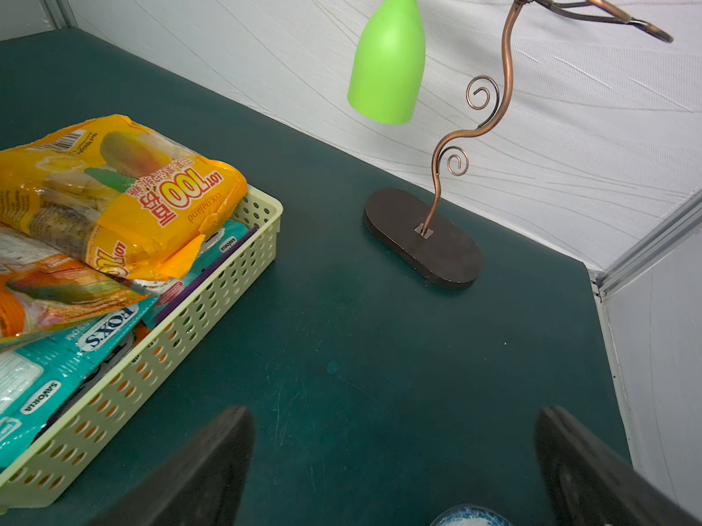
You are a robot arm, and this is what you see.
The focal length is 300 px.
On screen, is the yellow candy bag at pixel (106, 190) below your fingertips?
No

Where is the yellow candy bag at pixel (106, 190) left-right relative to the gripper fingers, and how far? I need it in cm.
Left by 24.3 cm

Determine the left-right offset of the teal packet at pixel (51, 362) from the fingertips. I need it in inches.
Left by 10.0 in

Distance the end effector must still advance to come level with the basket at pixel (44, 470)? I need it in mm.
52 mm

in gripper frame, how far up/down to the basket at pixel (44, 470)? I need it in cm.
Down by 11.9 cm

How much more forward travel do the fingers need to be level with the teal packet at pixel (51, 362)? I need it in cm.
9.8 cm

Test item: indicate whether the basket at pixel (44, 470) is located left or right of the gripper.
Left

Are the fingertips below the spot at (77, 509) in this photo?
No

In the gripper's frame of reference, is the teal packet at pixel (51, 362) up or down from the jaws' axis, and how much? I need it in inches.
Down by 3.0 in

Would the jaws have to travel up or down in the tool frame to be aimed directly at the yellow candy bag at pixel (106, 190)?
Up

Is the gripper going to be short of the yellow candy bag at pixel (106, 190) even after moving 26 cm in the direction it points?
No

